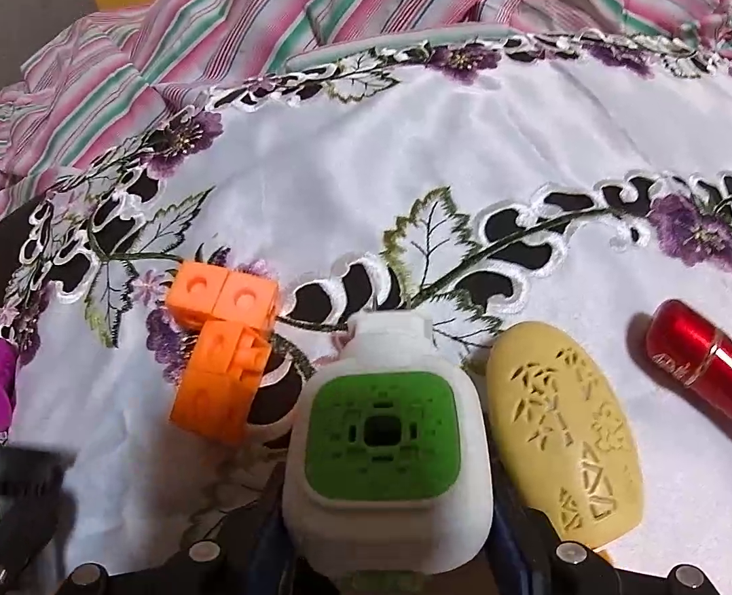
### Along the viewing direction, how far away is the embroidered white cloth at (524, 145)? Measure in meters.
0.200

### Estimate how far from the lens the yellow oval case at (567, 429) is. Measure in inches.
4.0

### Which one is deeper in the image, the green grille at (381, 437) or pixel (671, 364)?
pixel (671, 364)

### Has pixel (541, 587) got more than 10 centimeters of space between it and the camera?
nope

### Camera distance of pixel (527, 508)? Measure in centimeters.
8.5

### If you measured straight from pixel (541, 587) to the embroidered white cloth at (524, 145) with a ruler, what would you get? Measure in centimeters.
20.2

